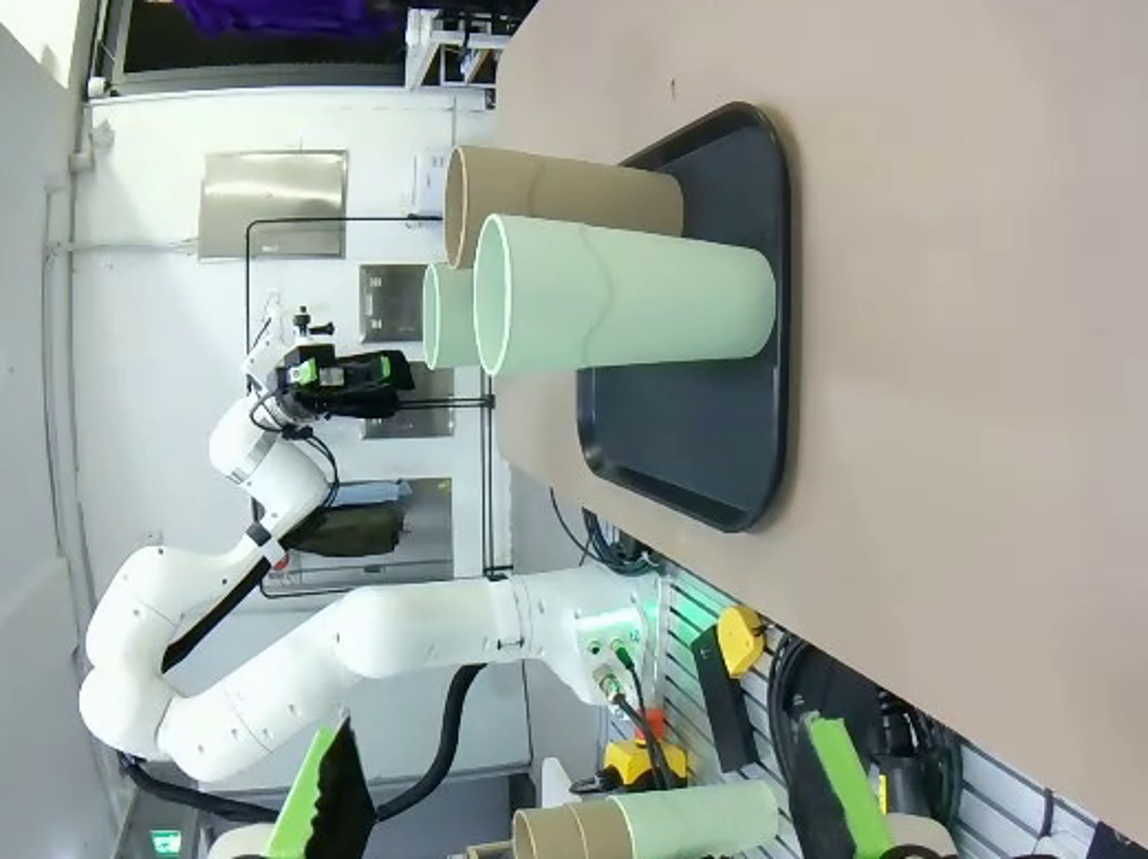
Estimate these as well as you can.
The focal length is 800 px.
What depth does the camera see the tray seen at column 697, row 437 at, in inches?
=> The tray seen at column 697, row 437 sits about 21.2 in away.
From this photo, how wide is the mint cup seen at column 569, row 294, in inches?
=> I'd put it at 2.9 in.
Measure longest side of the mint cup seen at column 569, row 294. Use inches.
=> 6.8 in or so.
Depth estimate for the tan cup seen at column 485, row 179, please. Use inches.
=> Somewhere near 18.8 in.
